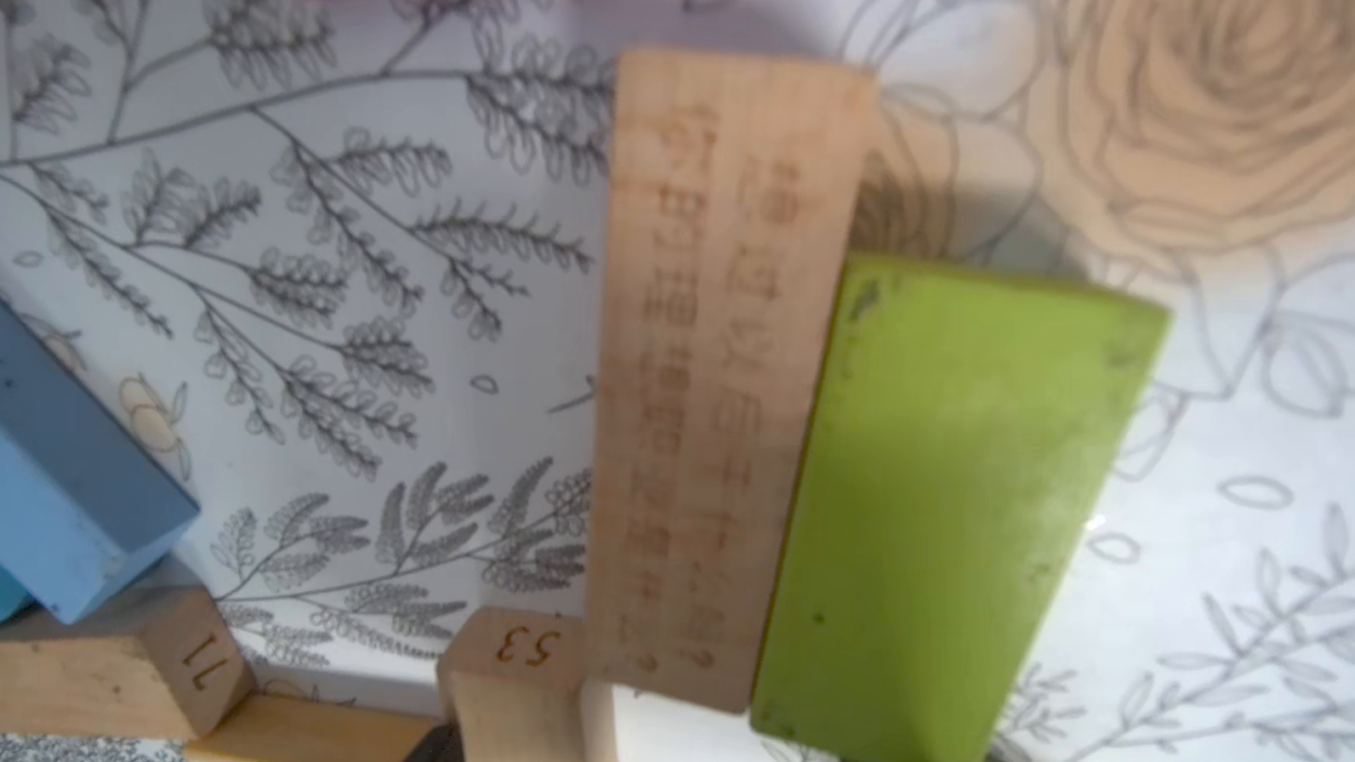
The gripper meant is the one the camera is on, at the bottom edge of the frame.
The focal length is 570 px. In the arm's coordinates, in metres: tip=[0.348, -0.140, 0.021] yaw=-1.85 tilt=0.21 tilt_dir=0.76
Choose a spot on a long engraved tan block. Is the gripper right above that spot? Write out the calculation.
Long engraved tan block: pixel (713, 373)
Where the gripper would land: (653, 708)
Gap right in the picture ≈ 0.009 m
Gap up in the picture ≈ 0.064 m
Picture right, in the arm's axes = (cos(yaw), sin(yaw)) = (cos(-1.85), sin(-1.85)) = (-0.276, -0.961)
Picture up, in the arm's axes = (-sin(yaw), cos(yaw)) = (0.961, -0.276)
Move = gap right · picture right + gap up · picture up = 0.009 · (-0.276, -0.961) + 0.064 · (0.961, -0.276) = (0.059, -0.026) m
Goal = tip + move = (0.348, -0.140) + (0.059, -0.026) = (0.407, -0.166) m
Distance to move = √(0.059² + (-0.026)²) = 0.064 m
Lined up (within 0.02 m)? 0.064 ≥ 0.02, so no
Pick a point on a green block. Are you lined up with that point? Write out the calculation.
Green block: pixel (942, 515)
Where the gripper would land: (653, 708)
Gap right in the picture ≈ 0.034 m
Gap up in the picture ≈ 0.050 m
Picture right, in the arm's axes = (cos(yaw), sin(yaw)) = (cos(-1.85), sin(-1.85)) = (-0.276, -0.961)
Picture up, in the arm's axes = (-sin(yaw), cos(yaw)) = (0.961, -0.276)
Move = gap right · picture right + gap up · picture up = 0.034 · (-0.276, -0.961) + 0.050 · (0.961, -0.276) = (0.039, -0.046) m
Goal = tip + move = (0.348, -0.140) + (0.039, -0.046) = (0.387, -0.186) m
Distance to move = √(0.039² + (-0.046)²) = 0.060 m
Lined up (within 0.02 m)? 0.060 ≥ 0.02, so no
